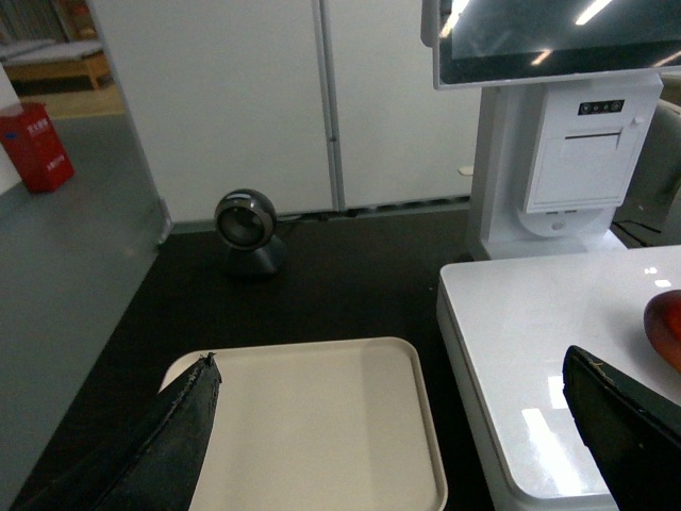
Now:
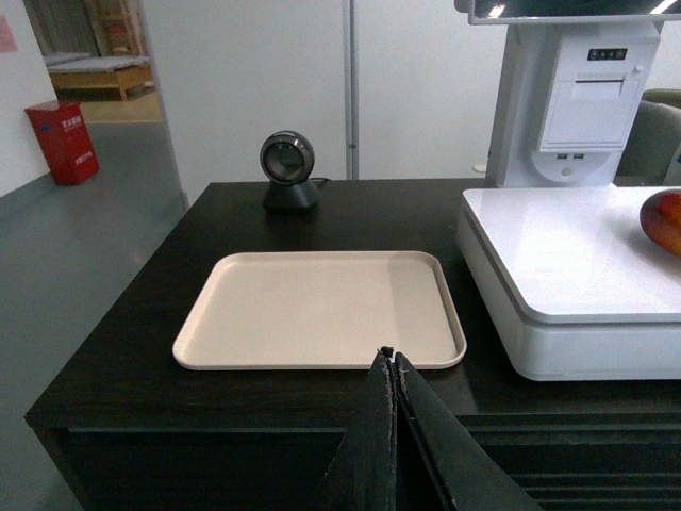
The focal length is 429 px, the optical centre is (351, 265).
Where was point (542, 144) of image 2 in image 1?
[528, 205]
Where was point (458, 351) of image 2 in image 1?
[439, 498]
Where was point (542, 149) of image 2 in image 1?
[528, 210]
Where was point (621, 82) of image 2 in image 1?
[618, 135]
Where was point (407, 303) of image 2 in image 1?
[380, 418]
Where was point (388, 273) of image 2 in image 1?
[361, 369]
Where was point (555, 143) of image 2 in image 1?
[544, 203]
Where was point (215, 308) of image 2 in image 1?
hidden
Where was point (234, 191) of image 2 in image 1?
[195, 246]
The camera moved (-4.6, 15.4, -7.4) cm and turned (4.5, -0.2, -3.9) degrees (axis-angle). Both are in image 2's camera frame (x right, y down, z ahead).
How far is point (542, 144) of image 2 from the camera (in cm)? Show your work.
In image 1: (528, 205)
Lens distortion: small
Corrected for the turn = (528, 205) rotated by (-4.5, 0.2, 3.9) degrees = (531, 251)
Parallax in y = 251 - 144 = 107 px
Pixels from centre = 251 - 265 = -14 px
Depth = (focal length * move down - pixels from centre * move ahead) / parallax = (429 * 15.4 - (-14) * (-7.4)) / 107 = (6606.6 - 103.6) / 107 = 6503 / 107 = 60.8 cm
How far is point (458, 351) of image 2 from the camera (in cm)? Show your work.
In image 1: (439, 498)
Lens distortion: small
Corrected for the turn = (439, 498) rotated by (-4.5, 0.2, 3.9) degrees = (427, 550)
Parallax in y = 550 - 351 = 199 px
Pixels from centre = 550 - 265 = 285 px
Depth = (focal length * move down - pixels from centre * move ahead) / parallax = (429 * 15.4 - 285 * (-7.4)) / 199 = (6606.6 - (-2109)) / 199 = 8715.6 / 199 = 43.8 cm
